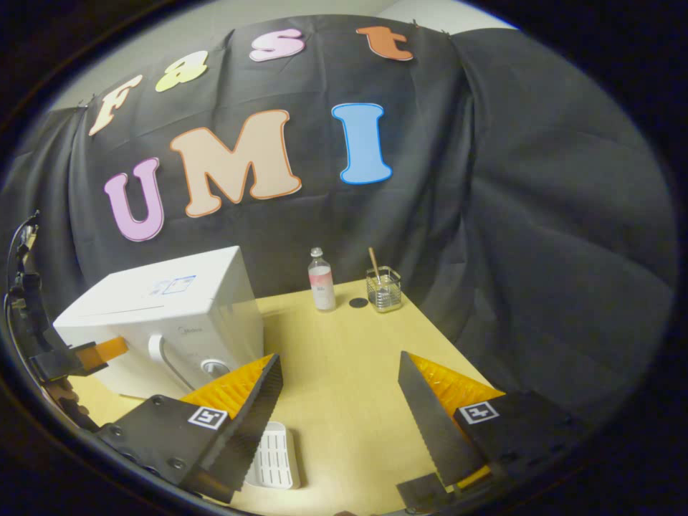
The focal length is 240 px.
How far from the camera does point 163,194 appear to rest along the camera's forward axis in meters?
0.507

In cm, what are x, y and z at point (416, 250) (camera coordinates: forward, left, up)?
(75.3, -24.8, 3.0)

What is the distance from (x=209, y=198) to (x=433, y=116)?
0.744 meters

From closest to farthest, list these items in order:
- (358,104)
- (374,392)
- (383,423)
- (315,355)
(383,423) < (374,392) < (315,355) < (358,104)

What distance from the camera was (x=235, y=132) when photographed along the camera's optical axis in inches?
19.27

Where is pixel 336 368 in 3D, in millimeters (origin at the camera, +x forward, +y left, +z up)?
(414, 14, -254)

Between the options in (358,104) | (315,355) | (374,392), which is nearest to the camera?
(374,392)

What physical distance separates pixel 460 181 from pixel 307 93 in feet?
1.894

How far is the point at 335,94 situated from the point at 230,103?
305 millimetres

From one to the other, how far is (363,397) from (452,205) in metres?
0.698

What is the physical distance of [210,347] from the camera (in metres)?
0.247

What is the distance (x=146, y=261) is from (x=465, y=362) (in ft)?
3.176

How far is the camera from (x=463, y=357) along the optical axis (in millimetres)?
387

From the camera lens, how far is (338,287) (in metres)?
0.737

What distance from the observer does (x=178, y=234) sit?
56.9cm

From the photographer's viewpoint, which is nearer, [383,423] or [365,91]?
[383,423]

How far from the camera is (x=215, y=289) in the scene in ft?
0.922

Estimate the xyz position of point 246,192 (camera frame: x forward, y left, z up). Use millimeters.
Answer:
(573, 270, 209)

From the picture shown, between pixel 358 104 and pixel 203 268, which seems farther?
pixel 358 104

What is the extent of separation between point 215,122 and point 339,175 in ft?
1.366

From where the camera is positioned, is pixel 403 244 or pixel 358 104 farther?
pixel 403 244

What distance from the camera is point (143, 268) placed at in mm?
392

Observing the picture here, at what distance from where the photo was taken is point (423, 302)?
863mm
